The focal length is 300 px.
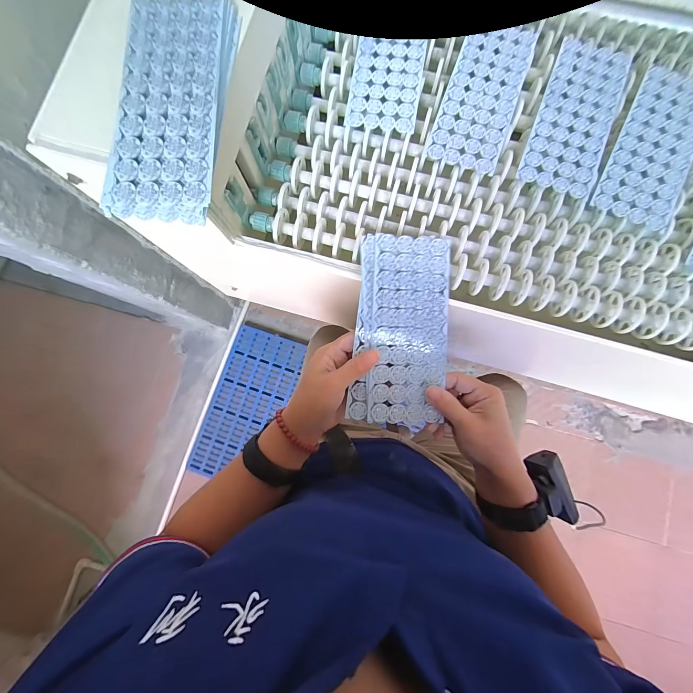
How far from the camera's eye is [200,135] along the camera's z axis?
0.802 ft

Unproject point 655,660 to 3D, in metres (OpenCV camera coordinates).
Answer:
(1.126, 1.143, 1.093)

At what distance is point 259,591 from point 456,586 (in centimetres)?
12.4

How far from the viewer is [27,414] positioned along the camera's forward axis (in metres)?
1.318

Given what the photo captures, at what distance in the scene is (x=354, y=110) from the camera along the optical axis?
1.175ft

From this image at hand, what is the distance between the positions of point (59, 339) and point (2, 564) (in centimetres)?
96.4

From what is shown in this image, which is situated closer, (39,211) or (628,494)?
(39,211)

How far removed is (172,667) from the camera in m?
0.144

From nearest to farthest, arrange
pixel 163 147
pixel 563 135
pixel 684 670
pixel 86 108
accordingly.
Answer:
pixel 163 147, pixel 86 108, pixel 563 135, pixel 684 670

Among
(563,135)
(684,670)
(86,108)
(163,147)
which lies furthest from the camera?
(684,670)

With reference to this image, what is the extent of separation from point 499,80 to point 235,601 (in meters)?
0.559

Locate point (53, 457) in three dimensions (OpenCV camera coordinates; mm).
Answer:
(-1295, 491, 1327)

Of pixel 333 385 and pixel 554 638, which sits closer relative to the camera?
pixel 554 638

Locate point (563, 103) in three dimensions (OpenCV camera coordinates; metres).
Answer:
(0.255, -0.287, 0.353)

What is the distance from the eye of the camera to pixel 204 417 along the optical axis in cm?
123.6

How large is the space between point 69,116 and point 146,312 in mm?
1168

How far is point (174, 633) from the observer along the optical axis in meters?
0.159

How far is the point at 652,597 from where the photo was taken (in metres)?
1.137

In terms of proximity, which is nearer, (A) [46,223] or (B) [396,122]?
(B) [396,122]

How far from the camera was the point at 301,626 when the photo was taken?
0.519 ft

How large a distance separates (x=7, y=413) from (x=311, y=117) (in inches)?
71.35

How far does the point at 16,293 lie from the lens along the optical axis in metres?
1.373

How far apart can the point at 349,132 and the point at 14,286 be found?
72.32 inches
